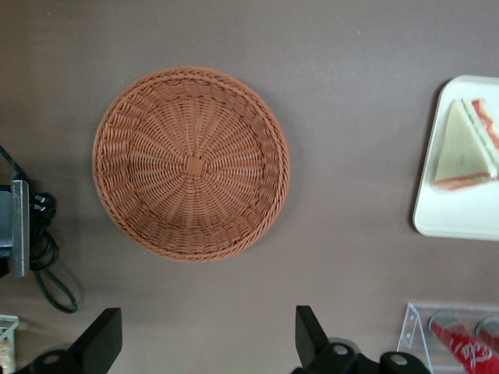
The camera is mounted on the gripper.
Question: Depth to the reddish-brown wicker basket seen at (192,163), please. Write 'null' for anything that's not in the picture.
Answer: 48.7 centimetres

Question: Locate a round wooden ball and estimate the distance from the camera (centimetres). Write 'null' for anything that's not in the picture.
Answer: null

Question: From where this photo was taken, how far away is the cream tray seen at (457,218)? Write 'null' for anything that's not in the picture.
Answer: 53.0 centimetres

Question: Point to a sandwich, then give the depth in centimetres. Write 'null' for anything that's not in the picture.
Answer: (466,146), 44.5 centimetres

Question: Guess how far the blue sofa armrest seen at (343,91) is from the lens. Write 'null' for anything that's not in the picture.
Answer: null

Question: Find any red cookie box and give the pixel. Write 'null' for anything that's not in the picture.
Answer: null

